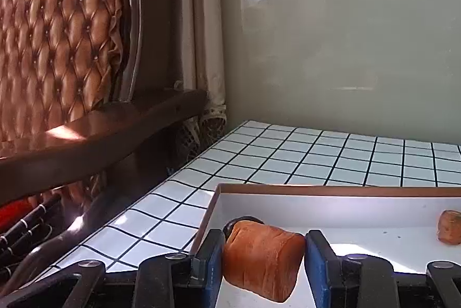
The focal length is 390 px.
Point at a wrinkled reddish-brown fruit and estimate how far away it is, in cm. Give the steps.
Location: (264, 259)
Edge pixels: (224, 245), (297, 272)
Apparent span = √((297 − 224)² + (272 − 245)²) = 78 px
Real span ≈ 2.8 cm
Distance = focal length × real span / apparent span = 390 × 2.8 / 78 = 14.0 cm
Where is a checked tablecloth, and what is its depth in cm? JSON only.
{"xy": [345, 150], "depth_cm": 58.4}
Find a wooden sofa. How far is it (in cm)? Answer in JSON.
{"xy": [20, 76], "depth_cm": 63.9}
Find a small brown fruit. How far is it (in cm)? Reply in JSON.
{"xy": [452, 227], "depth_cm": 33.3}
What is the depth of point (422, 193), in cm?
36.1
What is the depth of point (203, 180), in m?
0.49
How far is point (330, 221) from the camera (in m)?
0.37
